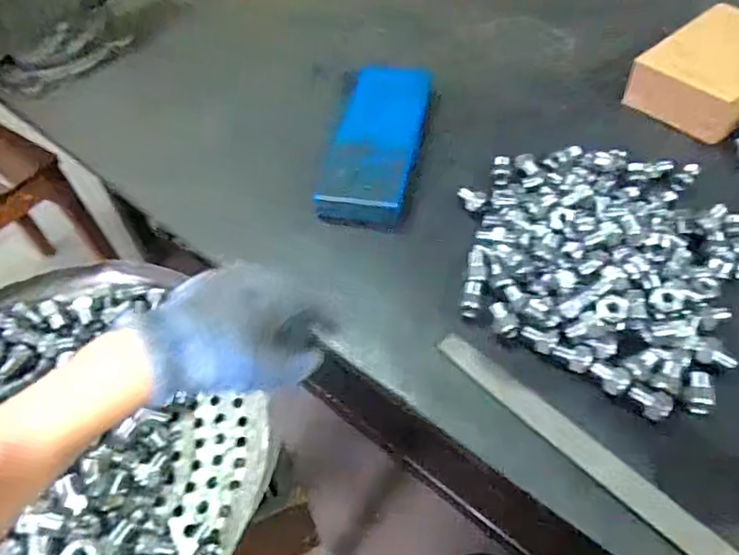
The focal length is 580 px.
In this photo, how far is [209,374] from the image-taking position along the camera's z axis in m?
0.314

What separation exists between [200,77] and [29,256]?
79.8 cm

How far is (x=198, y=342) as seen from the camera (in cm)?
30.8

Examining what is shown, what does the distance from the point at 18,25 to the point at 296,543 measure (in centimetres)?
71.4

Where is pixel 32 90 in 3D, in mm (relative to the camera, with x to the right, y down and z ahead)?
(-446, -247, 767)

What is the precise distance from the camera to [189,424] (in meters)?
0.532

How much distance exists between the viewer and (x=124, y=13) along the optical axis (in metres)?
0.831

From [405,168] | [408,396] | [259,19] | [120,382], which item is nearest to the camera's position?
[120,382]

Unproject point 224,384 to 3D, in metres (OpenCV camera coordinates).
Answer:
(-0.081, 0.059, 0.321)

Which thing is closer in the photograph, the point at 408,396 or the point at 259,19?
the point at 408,396

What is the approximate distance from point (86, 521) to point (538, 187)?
19.63 inches

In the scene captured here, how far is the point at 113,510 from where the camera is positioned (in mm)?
462

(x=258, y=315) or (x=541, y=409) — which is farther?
(x=541, y=409)

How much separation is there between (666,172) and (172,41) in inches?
27.88

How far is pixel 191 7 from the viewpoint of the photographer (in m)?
0.892

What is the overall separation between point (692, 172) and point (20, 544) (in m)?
0.684

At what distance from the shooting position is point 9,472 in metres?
0.266

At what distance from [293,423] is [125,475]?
517mm

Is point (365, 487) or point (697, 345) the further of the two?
point (365, 487)

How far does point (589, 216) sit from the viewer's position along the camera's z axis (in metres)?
0.534

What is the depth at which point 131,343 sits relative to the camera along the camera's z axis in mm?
297

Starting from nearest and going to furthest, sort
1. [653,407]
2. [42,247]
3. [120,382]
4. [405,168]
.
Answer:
[120,382] → [653,407] → [405,168] → [42,247]

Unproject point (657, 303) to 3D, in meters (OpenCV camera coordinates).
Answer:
(0.235, 0.021, 0.473)
